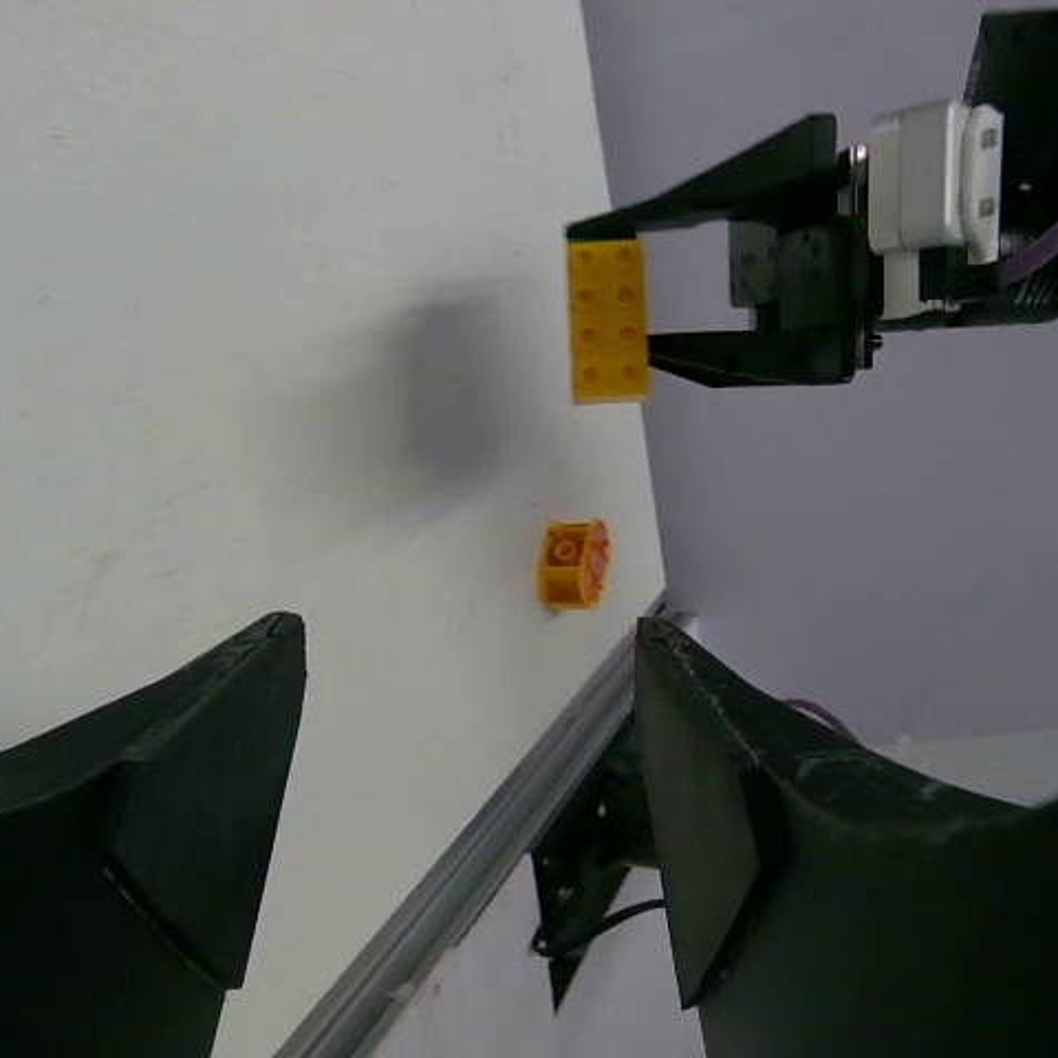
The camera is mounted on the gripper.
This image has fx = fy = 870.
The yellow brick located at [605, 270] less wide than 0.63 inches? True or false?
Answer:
false
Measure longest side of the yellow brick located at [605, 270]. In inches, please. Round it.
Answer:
The span of the yellow brick located at [605, 270] along its longest direction is 3 inches.
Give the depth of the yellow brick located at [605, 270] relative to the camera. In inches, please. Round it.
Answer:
Along the camera's viewing axis, the yellow brick located at [605, 270] is 14 inches out.
